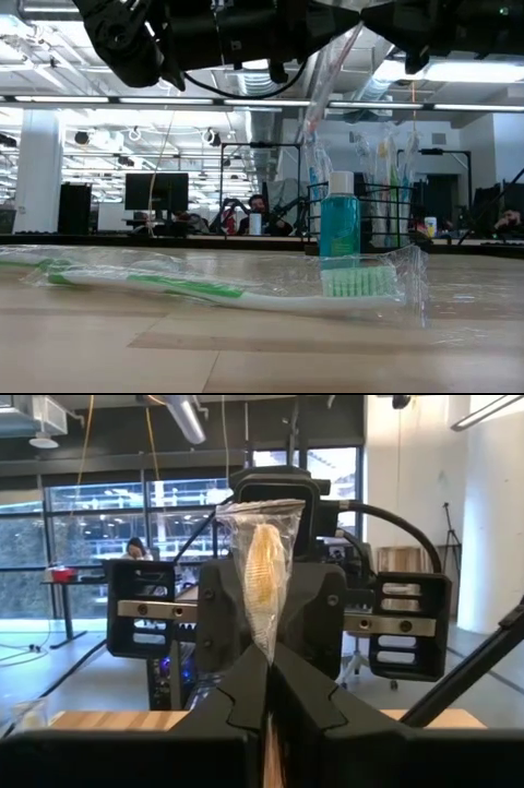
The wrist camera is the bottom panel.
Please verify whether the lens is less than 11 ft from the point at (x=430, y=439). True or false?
false

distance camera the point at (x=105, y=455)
13.9 ft

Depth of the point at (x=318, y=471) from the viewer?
13.9 ft

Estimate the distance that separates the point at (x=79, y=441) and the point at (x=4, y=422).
2.6 ft

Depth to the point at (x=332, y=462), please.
13.9 ft

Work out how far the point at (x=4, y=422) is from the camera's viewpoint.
12.1 ft

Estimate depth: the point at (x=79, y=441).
13.8 ft

